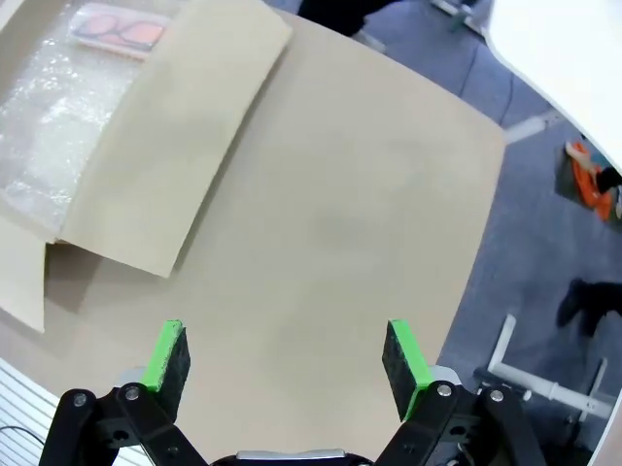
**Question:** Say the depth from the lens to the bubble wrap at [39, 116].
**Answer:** 34.1 cm

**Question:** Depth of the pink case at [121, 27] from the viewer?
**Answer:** 34.6 cm

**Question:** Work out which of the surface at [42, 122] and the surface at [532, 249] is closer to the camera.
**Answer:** the surface at [42, 122]

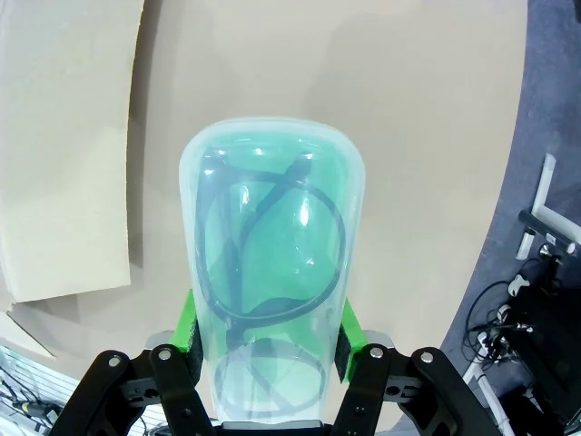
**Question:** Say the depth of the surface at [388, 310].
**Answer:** 32.7 cm

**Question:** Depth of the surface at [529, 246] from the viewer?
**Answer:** 123.0 cm

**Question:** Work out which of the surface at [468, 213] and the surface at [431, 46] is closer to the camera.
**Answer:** the surface at [431, 46]

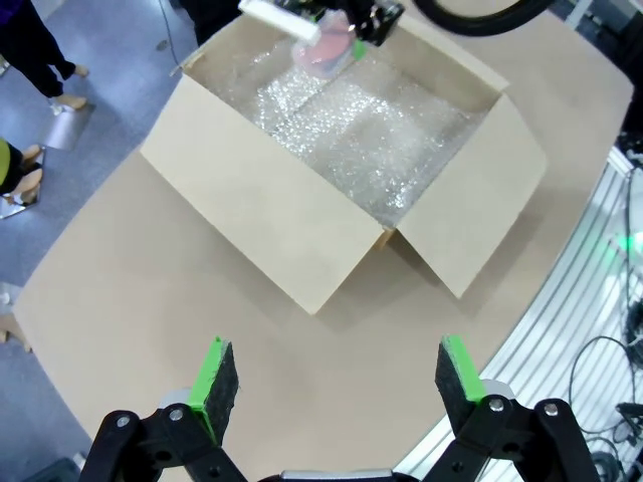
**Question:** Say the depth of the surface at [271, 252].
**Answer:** 40.8 cm

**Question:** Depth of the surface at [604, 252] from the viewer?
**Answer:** 60.4 cm

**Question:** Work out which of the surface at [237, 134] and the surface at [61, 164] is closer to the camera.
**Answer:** the surface at [237, 134]

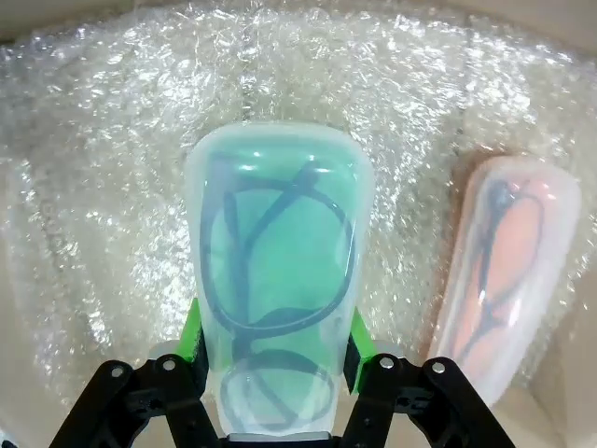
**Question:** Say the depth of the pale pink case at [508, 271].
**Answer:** 14.0 cm

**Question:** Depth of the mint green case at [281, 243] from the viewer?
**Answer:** 10.3 cm

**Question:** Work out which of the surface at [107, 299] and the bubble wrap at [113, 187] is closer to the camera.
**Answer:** the bubble wrap at [113, 187]

